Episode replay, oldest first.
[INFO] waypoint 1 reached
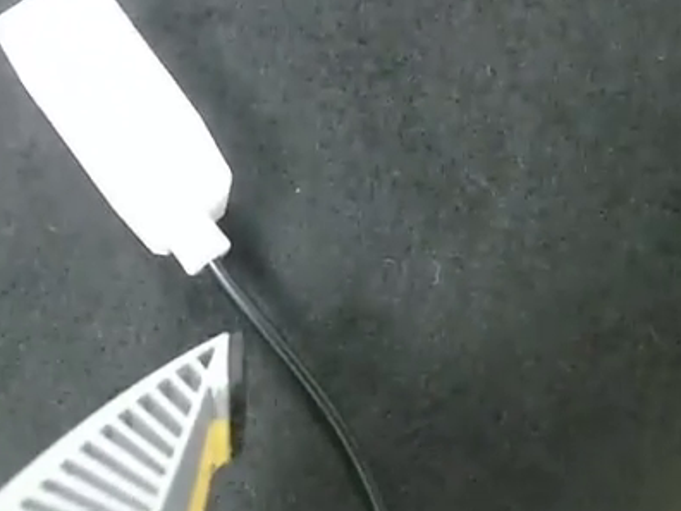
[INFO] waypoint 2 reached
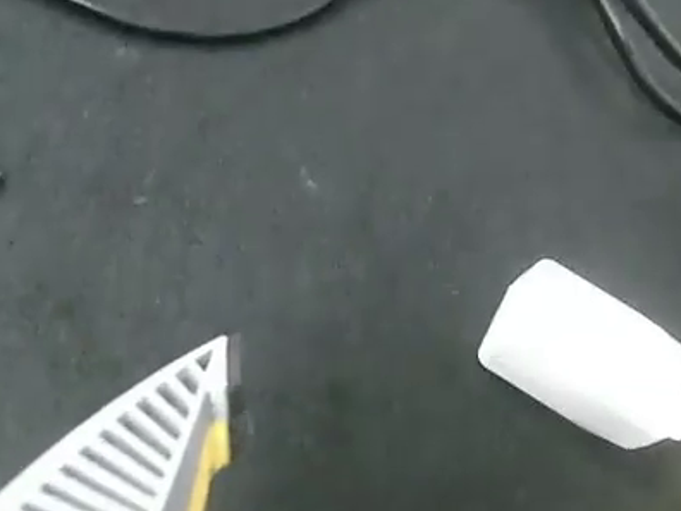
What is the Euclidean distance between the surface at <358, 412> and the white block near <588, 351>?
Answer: About 6.0 cm.
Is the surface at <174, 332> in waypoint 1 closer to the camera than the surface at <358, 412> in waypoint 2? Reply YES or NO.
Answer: YES.
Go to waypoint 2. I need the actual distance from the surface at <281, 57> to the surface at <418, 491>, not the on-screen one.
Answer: About 13.2 cm.
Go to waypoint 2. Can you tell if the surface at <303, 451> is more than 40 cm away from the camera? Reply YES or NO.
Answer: NO.
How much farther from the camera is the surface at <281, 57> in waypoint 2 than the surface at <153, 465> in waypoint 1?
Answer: 14.2 cm.
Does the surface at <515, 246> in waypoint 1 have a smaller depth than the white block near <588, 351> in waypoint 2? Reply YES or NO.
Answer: YES.
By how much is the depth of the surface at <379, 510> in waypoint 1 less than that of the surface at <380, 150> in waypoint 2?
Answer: 7.8 cm.
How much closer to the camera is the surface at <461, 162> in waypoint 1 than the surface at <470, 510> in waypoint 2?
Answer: 2.9 cm.
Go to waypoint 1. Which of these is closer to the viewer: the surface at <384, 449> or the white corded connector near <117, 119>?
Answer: The white corded connector near <117, 119>.
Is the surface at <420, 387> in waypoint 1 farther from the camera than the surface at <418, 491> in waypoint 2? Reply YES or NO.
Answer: NO.
